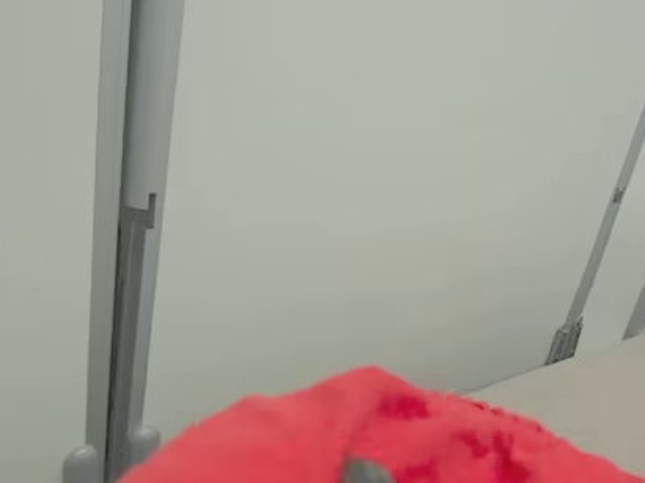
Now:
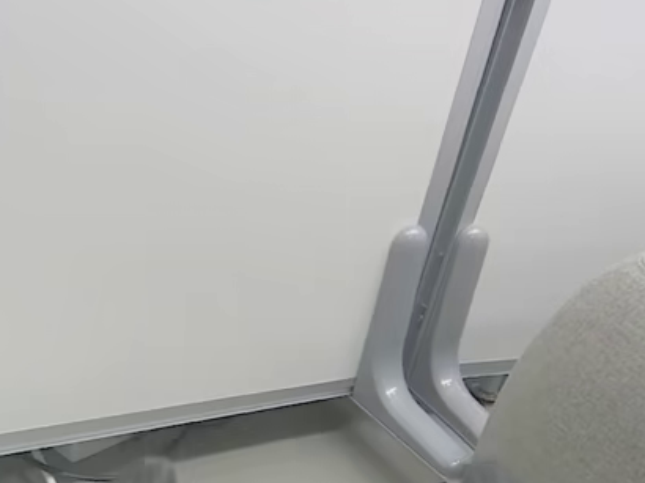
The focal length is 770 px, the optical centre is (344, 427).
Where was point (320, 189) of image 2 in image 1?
out of view
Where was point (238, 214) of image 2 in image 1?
out of view
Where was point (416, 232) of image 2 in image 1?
[84, 450]
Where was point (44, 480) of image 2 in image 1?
out of view
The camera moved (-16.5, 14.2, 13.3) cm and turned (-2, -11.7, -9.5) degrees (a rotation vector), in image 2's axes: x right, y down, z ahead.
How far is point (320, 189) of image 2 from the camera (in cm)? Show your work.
In image 1: out of view, so can't triangulate
Estimated depth: about 61.8 cm
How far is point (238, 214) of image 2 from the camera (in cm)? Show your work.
In image 1: out of view, so can't triangulate
Estimated depth: about 58.8 cm
